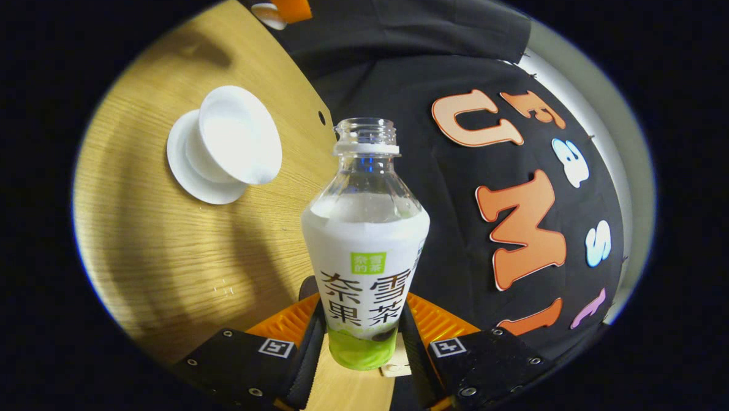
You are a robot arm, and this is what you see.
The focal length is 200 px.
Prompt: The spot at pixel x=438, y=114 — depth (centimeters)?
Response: Looking through the camera, the spot at pixel x=438, y=114 is about 58.8cm away.

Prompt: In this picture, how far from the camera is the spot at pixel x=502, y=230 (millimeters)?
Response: From the viewpoint of this photo, the spot at pixel x=502, y=230 is 473mm away.

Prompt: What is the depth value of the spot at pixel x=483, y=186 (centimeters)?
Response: The spot at pixel x=483, y=186 is at a depth of 51.3cm.

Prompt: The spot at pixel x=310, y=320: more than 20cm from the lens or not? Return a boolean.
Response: false

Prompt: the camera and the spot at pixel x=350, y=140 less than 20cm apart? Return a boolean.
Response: true

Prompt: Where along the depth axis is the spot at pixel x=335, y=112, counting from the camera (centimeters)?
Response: From where the picture was taken, the spot at pixel x=335, y=112 is about 61.3cm away.

